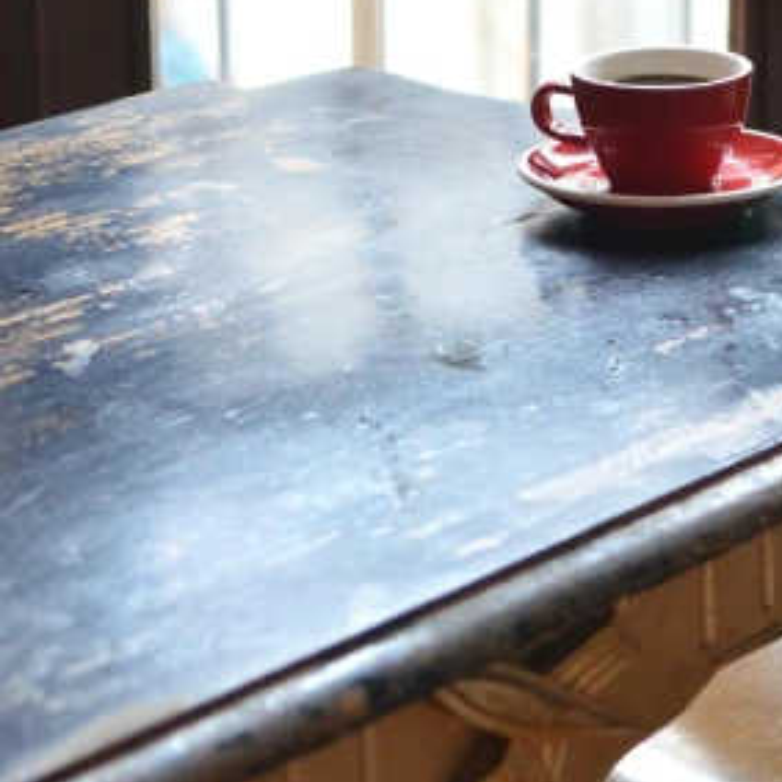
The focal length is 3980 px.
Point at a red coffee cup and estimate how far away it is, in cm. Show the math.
Position in the image: (653, 114)
Edges: (534, 120), (747, 111)
Span in the image = √((747 − 534)² + (120 − 111)²) = 213 px
Real span ≈ 12.3 cm
Distance from the camera = focal length × real span / span in the image = 3980 × 12.3 / 213 = 229.8 cm
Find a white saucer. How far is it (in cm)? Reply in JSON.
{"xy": [717, 200], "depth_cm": 227.9}
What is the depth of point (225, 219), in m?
2.305
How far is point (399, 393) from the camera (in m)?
2.068
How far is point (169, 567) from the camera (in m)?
1.891
